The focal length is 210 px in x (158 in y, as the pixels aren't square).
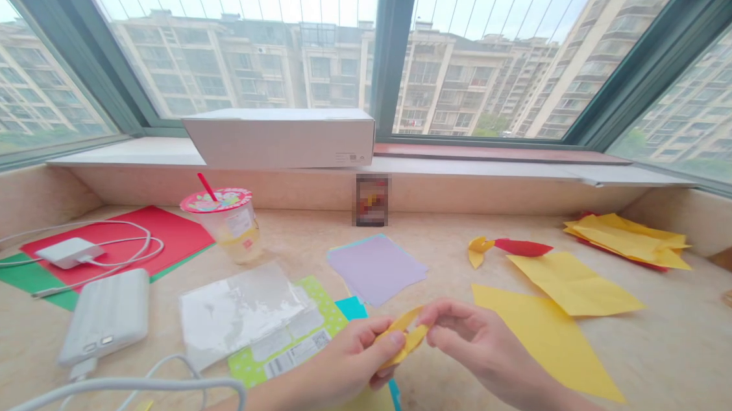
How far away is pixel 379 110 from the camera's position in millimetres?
629

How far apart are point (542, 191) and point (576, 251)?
0.21m

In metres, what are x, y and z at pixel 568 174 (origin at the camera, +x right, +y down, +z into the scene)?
(0.524, -0.107, 0.537)

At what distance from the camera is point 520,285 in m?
0.38

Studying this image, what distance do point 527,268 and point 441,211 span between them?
258 millimetres

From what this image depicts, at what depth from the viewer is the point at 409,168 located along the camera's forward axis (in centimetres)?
53.3

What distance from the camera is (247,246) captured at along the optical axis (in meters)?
0.38

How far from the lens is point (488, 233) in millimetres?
525

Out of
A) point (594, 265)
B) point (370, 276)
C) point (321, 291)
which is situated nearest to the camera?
point (321, 291)

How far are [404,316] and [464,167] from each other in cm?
48.4

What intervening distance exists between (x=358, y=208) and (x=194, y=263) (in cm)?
36.6

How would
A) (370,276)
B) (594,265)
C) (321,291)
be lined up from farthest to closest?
(594,265) → (370,276) → (321,291)

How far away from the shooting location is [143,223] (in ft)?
1.62

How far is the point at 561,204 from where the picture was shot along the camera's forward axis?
0.59 meters

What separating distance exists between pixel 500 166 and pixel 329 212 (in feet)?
1.60

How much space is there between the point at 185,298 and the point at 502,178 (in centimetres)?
72.6

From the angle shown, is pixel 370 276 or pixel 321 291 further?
pixel 370 276

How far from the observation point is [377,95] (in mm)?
606

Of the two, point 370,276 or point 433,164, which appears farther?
point 433,164

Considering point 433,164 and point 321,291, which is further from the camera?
point 433,164

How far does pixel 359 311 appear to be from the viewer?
0.32 meters

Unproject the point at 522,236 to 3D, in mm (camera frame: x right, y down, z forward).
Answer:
(387, 100, 517)

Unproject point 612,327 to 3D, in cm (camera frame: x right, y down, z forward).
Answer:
(37.5, 24.6, 32.2)
